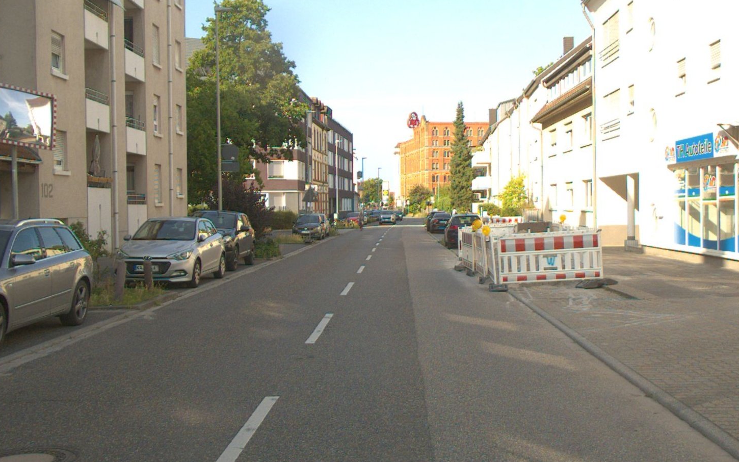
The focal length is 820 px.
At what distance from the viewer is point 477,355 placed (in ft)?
30.0

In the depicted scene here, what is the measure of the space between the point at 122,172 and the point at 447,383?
24893 mm

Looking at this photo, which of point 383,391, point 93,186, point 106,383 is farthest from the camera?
point 93,186

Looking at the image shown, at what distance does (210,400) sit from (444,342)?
3.68 m

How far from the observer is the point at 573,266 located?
60.5ft

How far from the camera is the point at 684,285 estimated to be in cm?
1557

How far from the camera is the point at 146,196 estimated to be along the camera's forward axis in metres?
33.2

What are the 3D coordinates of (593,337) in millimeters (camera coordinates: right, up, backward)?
(2779, -1263, -10113)

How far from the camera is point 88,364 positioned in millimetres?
9133

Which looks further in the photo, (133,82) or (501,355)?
(133,82)

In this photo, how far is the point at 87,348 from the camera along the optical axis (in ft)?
33.2

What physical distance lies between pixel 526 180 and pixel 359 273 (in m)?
42.6

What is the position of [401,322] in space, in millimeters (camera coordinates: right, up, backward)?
(467, -1249, -11822)

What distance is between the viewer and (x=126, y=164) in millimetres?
30761

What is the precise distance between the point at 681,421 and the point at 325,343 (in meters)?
4.71

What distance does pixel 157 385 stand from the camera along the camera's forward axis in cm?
787

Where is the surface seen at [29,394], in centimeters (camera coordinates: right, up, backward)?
(-307, -140, -762)

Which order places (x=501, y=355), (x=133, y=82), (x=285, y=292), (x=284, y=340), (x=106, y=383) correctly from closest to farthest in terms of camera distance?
(x=106, y=383) < (x=501, y=355) < (x=284, y=340) < (x=285, y=292) < (x=133, y=82)

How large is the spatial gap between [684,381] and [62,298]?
8013 millimetres

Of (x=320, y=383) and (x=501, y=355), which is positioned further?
(x=501, y=355)

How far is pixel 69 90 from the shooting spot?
83.9 ft

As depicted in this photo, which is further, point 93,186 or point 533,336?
point 93,186

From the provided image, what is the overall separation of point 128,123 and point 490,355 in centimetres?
2734
